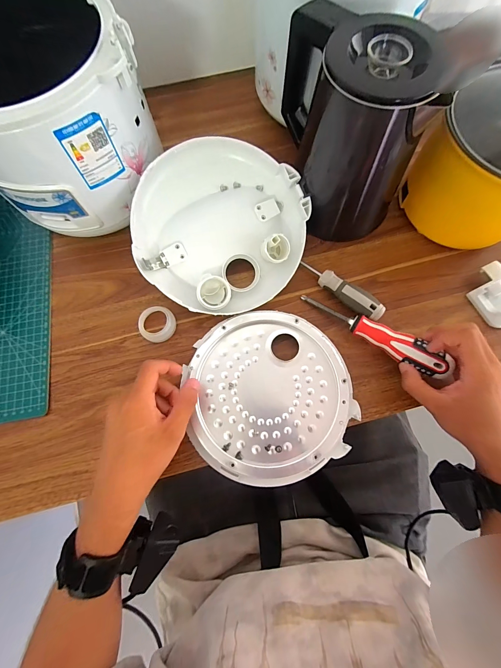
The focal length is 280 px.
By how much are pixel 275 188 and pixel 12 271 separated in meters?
0.376

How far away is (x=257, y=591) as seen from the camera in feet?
0.992

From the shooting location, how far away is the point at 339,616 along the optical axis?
0.888ft

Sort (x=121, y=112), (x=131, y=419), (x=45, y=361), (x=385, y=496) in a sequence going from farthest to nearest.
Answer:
(x=385, y=496), (x=45, y=361), (x=121, y=112), (x=131, y=419)

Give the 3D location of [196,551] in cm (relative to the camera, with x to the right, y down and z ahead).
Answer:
(-7.5, 30.4, 39.7)

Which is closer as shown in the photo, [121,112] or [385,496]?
[121,112]

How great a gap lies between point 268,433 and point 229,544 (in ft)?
0.658

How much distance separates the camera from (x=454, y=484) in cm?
29.5

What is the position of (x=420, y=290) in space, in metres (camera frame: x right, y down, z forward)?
(0.225, -0.058, 0.377)

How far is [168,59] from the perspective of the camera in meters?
0.468

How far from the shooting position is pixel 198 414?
0.321 meters

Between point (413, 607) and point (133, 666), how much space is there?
0.287 metres

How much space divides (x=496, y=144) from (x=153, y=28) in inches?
20.53

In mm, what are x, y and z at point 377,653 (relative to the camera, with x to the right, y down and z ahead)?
(108, 271, 241)

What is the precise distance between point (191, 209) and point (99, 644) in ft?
1.507

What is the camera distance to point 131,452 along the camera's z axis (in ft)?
0.815

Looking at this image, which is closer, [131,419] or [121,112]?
[131,419]

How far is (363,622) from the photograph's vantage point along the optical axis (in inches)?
10.34

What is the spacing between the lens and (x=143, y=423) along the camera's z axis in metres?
0.257

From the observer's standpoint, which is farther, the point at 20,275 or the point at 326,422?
the point at 20,275

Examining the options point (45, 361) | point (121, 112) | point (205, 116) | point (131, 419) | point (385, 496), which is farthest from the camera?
point (205, 116)

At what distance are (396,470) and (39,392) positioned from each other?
51.9 centimetres

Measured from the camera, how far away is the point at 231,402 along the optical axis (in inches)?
12.99
